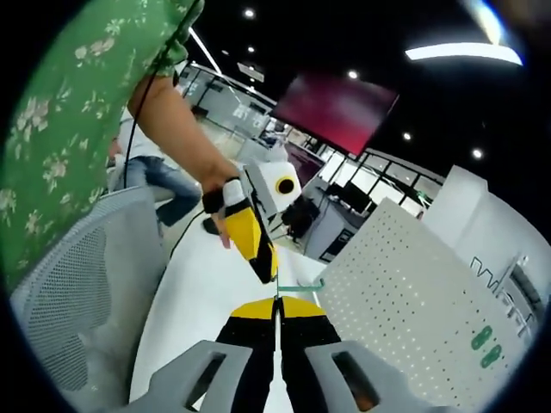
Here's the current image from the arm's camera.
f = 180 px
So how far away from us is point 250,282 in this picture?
Depth: 0.4 m.

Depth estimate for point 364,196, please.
2.8 m.

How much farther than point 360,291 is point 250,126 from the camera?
About 5.1 m further away.

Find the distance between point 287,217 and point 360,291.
Just about 2.6 m.

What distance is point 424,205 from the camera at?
Close to 2.7 m.

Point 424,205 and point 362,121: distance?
It's about 3.3 m.

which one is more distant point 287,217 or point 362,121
Point 287,217 is further.

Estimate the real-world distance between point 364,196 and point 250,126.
It comes to 4.4 m.

